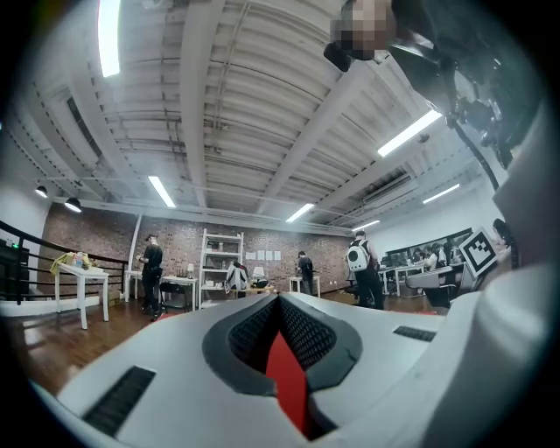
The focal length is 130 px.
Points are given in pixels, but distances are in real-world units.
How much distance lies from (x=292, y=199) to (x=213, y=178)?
86.76 inches

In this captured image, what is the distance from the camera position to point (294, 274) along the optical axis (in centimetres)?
427.5

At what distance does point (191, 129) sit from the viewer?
132.9cm

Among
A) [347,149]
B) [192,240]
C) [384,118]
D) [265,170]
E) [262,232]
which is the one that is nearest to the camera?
[384,118]

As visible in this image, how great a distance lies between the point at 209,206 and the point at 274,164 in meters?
2.673

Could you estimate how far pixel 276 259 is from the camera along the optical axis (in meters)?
4.207

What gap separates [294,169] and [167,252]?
390.6 cm

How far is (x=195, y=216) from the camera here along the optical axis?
3.616 meters

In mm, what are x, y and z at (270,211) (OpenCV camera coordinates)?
(-307, -406, 4295)

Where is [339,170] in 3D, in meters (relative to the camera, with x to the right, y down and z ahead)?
(1.282, -1.168, 2.623)

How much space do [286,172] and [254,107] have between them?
1226mm

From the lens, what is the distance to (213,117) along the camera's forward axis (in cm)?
148.8

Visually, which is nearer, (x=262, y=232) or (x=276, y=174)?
(x=276, y=174)

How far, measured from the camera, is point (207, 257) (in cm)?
340.2

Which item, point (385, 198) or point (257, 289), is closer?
point (257, 289)

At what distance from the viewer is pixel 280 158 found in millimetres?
2361

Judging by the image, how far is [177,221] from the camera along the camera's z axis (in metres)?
3.362

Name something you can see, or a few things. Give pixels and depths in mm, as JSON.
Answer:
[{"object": "ceiling", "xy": [262, 105], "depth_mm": 1408}]
